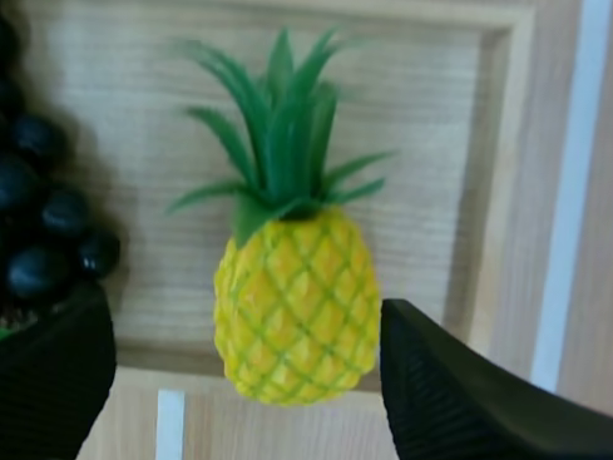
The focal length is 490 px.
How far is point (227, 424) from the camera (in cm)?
21.7
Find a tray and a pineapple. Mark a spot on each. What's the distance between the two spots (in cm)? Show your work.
Tray: at (436, 80), depth ≈ 19.1 cm
Pineapple: at (296, 290), depth ≈ 14.6 cm
Offset across the image ≈ 9.1 cm
Depth offset = 19.1 − 14.6 = 4.5 cm
Straight-line distance = √(offset across the image² + depth offset²) = √(9.1² + 4.5²) = 10.2 cm
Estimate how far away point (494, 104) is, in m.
0.185
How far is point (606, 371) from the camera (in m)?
0.214
